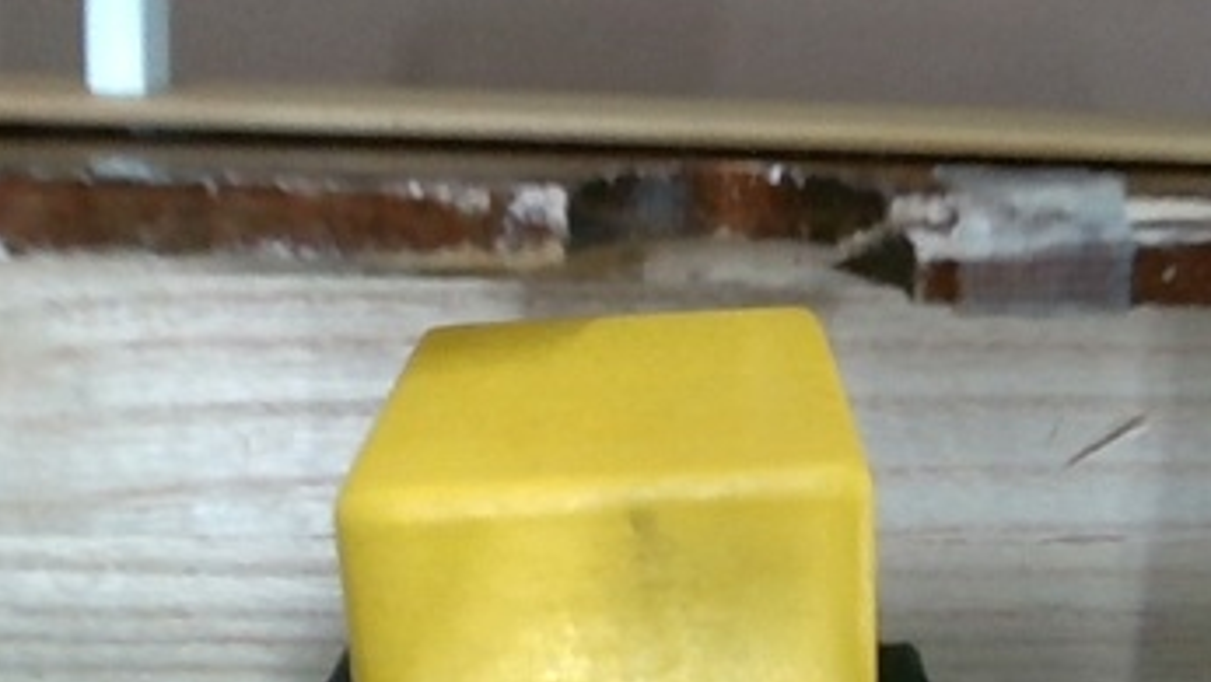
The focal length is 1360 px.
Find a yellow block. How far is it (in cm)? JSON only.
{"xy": [610, 571], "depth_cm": 12.5}
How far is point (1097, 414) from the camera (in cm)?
23.2
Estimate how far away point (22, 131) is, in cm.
16.2
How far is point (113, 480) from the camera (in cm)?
21.6
